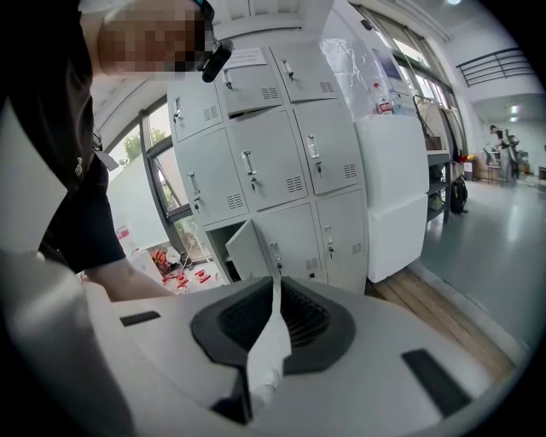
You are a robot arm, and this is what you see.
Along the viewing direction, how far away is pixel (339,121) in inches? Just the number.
20.3
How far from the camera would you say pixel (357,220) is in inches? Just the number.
25.5
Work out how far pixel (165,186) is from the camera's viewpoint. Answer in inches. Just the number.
51.3
